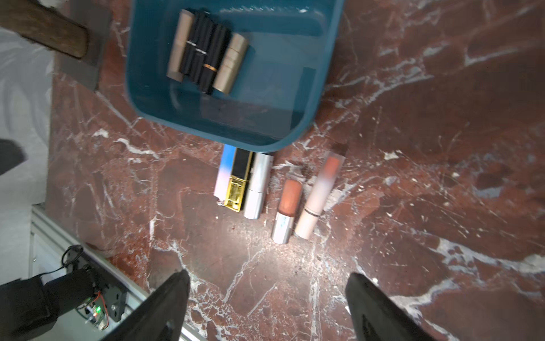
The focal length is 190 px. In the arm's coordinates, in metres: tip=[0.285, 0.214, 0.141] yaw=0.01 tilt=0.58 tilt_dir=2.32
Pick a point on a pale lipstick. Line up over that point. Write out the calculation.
Pale lipstick: at (315, 194)
Going straight down, the gripper lands at: (313, 218)
Error right in the image ~ 0.002 m
Error up in the image ~ 0.024 m
Image right, in the arm's axes = (cos(yaw), sin(yaw)) = (cos(0.01), sin(0.01)) = (1.000, 0.010)
Image up, in the arm's axes = (-sin(yaw), cos(yaw)) = (-0.010, 1.000)
Move = error right * image right + error up * image up = 0.002 * (1.000, 0.010) + 0.024 * (-0.010, 1.000) = (0.002, 0.024) m
Goal = tip + move = (0.285, 0.214) + (0.002, 0.024) = (0.287, 0.238) m
Distance to move = sqrt(0.002**2 + 0.024**2) = 0.024 m
Lined up before moving (within 0.02 m)? 0.024 >= 0.02, so no
